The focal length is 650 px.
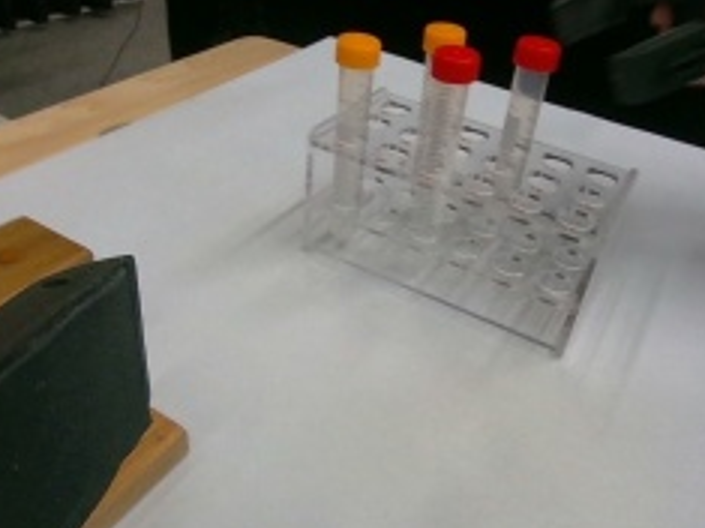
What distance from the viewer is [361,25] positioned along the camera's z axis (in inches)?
50.40

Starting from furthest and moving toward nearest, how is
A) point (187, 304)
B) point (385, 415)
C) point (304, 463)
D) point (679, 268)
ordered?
1. point (679, 268)
2. point (187, 304)
3. point (385, 415)
4. point (304, 463)

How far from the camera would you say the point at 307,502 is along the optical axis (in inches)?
9.76

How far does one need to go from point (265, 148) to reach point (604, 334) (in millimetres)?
262

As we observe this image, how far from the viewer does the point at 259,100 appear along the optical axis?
0.53m

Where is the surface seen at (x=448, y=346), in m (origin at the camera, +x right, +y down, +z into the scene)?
(0.048, 0.041, 0.320)

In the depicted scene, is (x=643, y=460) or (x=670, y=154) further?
(x=670, y=154)

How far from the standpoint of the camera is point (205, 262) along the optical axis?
0.36 meters

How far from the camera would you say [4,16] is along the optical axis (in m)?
2.15

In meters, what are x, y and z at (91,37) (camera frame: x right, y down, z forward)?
(-0.875, -0.765, 2.252)

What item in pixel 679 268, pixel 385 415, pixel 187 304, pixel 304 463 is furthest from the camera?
pixel 679 268

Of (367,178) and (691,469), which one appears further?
(367,178)

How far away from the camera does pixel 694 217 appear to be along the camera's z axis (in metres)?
0.43

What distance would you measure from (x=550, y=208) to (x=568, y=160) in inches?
2.11

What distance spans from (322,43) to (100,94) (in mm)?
213

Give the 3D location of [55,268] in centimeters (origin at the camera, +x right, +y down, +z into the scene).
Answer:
(-9.5, 0.1, 21.6)

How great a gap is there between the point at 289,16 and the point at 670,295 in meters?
1.24

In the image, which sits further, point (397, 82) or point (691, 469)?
point (397, 82)

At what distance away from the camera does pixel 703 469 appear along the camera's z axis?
0.27m

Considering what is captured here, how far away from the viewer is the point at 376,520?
0.24 meters

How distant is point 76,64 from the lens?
2066mm

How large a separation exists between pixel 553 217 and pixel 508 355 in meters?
0.07

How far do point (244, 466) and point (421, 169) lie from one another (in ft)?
0.52
